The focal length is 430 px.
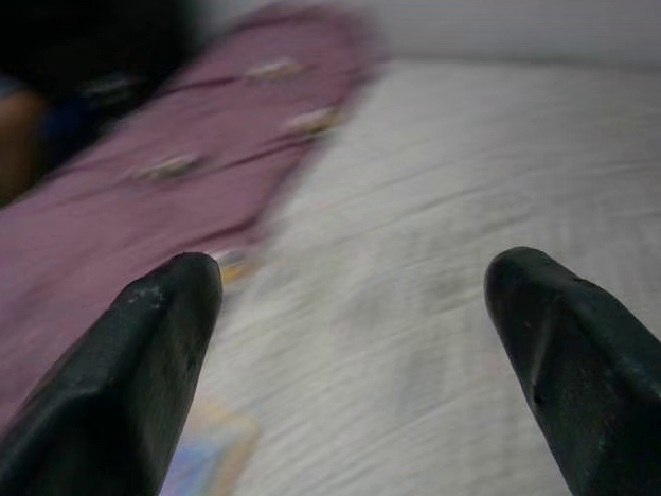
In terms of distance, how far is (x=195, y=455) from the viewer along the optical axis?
37.8 cm

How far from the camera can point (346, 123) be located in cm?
91.9

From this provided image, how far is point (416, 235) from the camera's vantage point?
0.617 meters

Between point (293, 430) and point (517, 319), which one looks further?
point (293, 430)

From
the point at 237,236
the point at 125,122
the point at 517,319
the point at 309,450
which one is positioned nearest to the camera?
the point at 517,319

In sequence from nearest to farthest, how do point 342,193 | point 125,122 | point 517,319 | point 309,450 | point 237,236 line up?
point 517,319 < point 309,450 < point 237,236 < point 342,193 < point 125,122

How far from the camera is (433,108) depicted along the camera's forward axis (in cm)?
96.0

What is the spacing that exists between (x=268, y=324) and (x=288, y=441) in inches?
5.67

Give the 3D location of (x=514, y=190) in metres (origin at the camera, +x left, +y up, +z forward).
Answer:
(-0.302, 0.095, 0.709)

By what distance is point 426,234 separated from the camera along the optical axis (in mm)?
618

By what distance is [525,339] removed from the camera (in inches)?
3.35

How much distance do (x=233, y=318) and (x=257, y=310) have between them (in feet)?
0.099

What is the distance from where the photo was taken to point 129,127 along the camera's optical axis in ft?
2.887

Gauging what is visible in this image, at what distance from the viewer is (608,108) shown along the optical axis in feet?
3.093

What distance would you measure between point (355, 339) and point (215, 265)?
0.390 meters

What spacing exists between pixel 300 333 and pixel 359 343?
0.068 meters

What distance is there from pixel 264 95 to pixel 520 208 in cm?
59.0

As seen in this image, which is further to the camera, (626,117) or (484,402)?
(626,117)

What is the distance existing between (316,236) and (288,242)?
0.040 meters

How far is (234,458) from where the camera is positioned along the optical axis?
0.382 meters

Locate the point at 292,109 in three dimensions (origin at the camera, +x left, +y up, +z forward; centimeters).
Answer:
(7.7, 28.3, 88.7)

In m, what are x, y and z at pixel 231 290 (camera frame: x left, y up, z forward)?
(0.126, -0.055, 0.548)
